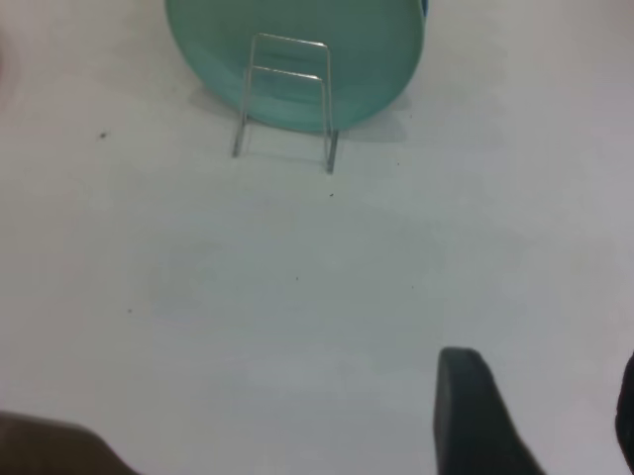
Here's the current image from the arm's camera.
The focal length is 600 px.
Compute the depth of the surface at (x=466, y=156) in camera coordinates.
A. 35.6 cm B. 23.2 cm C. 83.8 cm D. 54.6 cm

D

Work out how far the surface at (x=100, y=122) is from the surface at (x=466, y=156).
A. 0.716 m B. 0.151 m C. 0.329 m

C

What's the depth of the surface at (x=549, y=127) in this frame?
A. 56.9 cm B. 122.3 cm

A

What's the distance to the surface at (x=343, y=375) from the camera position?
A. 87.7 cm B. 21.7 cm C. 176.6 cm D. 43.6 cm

D

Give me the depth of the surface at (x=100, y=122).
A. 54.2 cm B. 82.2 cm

A

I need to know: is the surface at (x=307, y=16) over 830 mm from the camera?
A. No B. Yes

A

